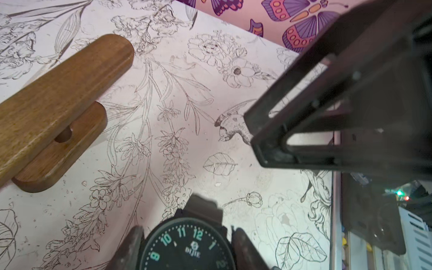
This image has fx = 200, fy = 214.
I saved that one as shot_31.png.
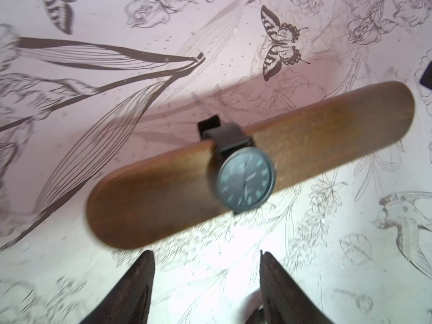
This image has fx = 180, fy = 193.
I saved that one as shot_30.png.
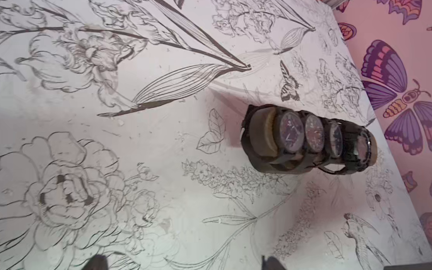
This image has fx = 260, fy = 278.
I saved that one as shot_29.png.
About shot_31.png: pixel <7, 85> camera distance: 10 inches
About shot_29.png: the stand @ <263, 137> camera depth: 10 inches
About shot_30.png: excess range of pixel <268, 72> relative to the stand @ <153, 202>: 4 inches
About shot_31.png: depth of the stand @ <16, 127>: 6 inches
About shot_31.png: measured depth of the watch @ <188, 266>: 3 inches
